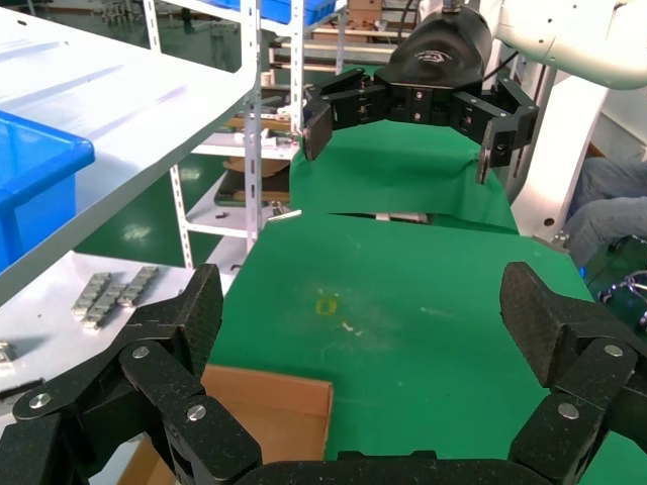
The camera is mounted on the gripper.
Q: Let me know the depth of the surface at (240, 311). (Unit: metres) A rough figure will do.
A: 0.68 metres.
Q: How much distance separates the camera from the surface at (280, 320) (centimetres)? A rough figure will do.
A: 66 centimetres.
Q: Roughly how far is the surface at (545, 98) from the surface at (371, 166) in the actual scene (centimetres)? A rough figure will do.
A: 86 centimetres.
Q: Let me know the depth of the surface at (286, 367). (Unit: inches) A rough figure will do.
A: 23 inches.
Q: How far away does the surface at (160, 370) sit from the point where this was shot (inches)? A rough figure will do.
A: 4 inches.
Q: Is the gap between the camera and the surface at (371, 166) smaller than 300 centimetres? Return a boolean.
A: True
